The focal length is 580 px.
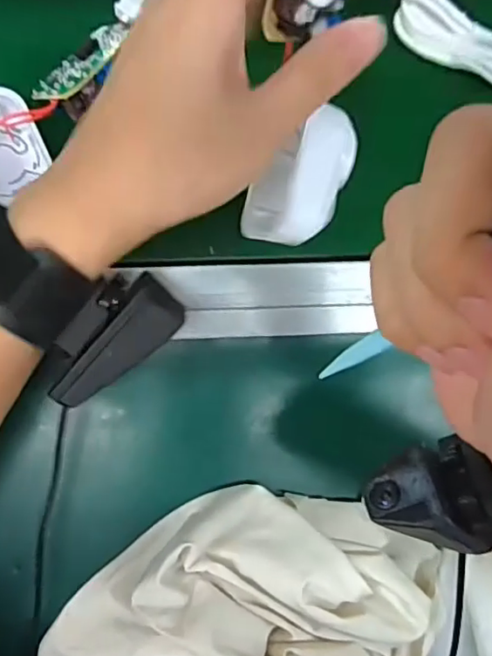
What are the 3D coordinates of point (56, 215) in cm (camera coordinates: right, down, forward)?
(-7.1, -4.0, 21.8)

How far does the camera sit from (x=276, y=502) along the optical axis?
0.999ft

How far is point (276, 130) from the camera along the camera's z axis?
0.235 meters

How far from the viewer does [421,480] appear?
0.204 metres

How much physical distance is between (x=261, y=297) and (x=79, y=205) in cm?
13.7

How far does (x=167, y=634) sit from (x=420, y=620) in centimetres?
13.2

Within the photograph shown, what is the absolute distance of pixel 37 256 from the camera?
21.5 centimetres

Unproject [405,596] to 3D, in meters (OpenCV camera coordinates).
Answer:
(0.082, 0.140, 0.289)

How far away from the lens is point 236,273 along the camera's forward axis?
333 mm

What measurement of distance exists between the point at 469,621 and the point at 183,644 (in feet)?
0.539

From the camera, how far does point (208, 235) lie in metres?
0.330

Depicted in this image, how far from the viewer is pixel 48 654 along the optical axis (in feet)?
0.941

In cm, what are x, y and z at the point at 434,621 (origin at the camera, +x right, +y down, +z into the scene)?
(10.4, 16.4, 30.7)

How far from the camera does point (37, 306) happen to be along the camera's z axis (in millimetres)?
224

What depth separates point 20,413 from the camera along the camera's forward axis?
0.320 m
